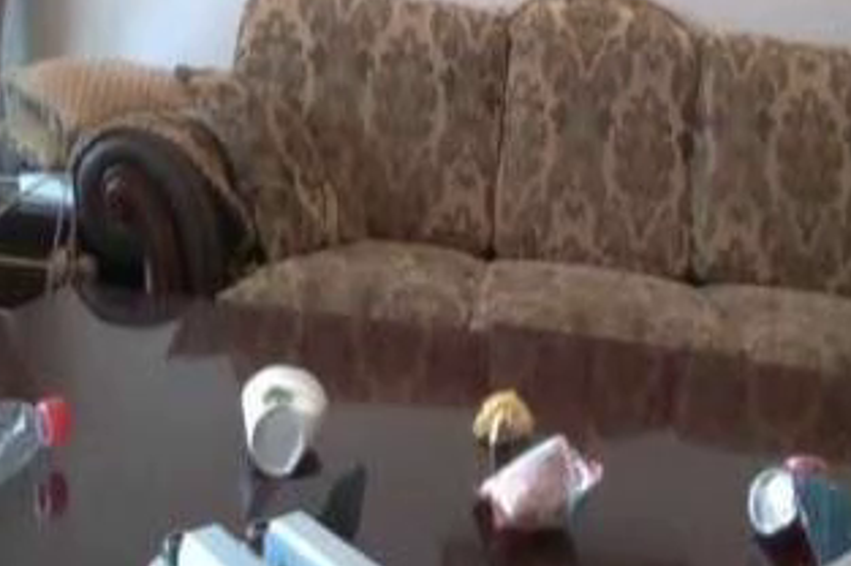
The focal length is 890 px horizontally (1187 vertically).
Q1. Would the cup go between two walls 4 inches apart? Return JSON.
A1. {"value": true}

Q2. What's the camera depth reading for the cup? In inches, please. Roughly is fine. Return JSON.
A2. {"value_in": 35}

